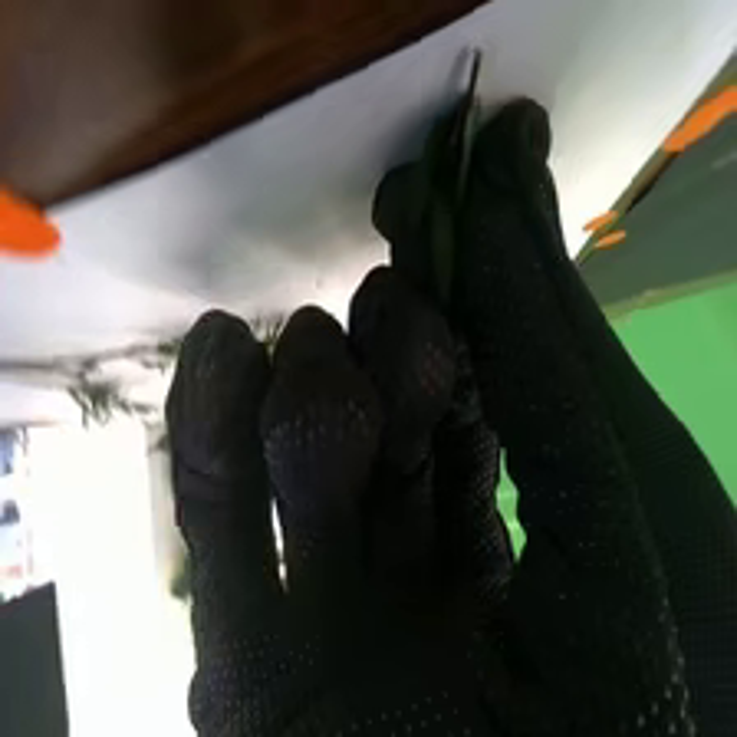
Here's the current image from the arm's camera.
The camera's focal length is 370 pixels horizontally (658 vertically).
1. How much distance separates the camera from the spot at pixel (x=97, y=537)? I need it in cm.
268cm
2. If I drew a straight line from the spot at pixel (x=83, y=649) to the spot at pixel (x=166, y=245), how long would it be? I need it in cm.
344cm
3. I'm trying to tell which is farther from the camera, the spot at pixel (x=241, y=301) or the spot at pixel (x=83, y=649).
The spot at pixel (x=83, y=649)
4. How much is the distance from the spot at pixel (x=241, y=301) to the spot at pixel (x=225, y=222)? I need it in cm.
4cm
5. Estimate the distance between the camera and the spot at pixel (x=245, y=264). I need it in cm.
12cm
